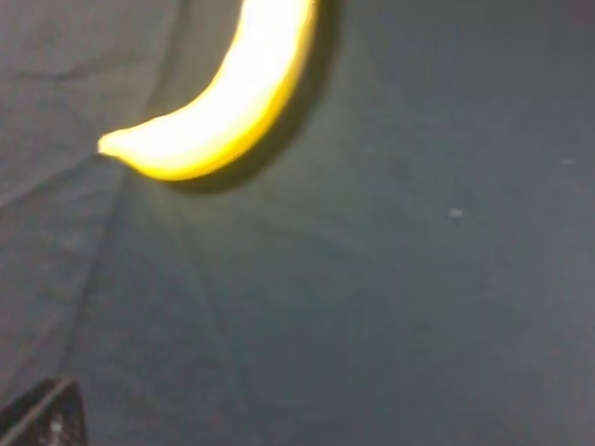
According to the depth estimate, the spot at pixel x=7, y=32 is thirty-eight centimetres from the camera.
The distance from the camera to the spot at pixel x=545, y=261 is thirty-six centimetres.
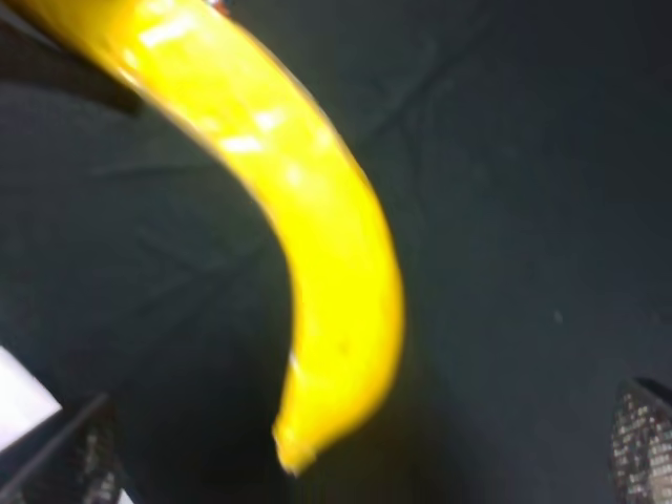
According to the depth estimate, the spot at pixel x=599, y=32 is forty-three centimetres from the camera.
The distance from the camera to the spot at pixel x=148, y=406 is forty-one centimetres.
